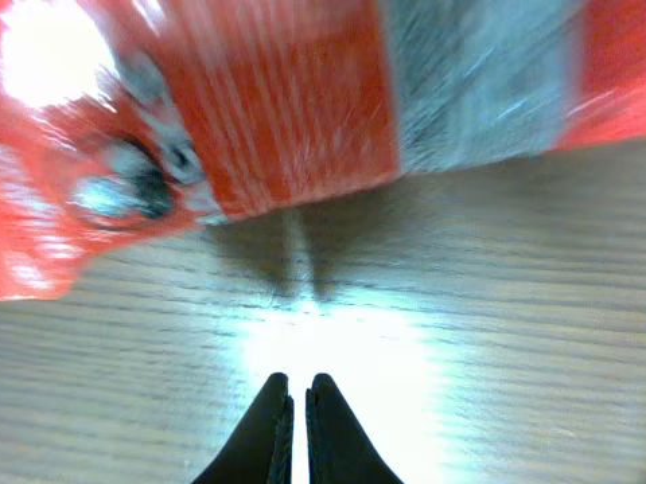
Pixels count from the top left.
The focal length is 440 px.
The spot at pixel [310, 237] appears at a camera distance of 11.3 cm.
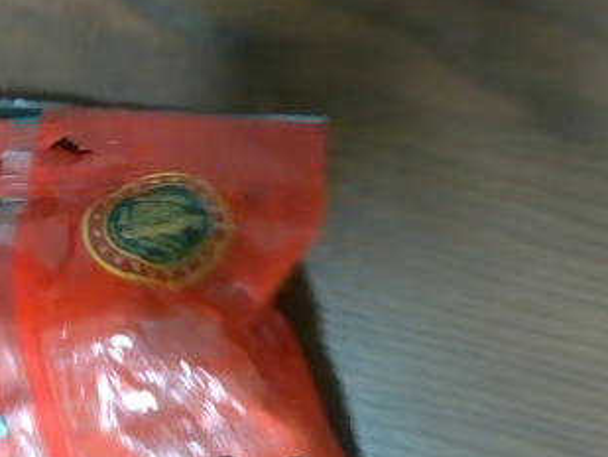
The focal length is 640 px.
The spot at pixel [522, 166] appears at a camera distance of 15.5 cm.
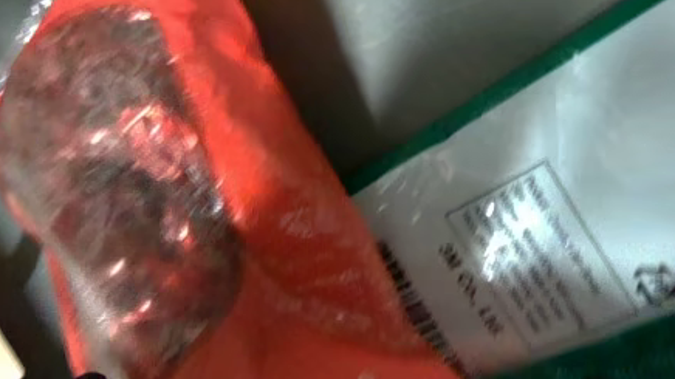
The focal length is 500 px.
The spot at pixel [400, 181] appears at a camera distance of 11.0 cm.
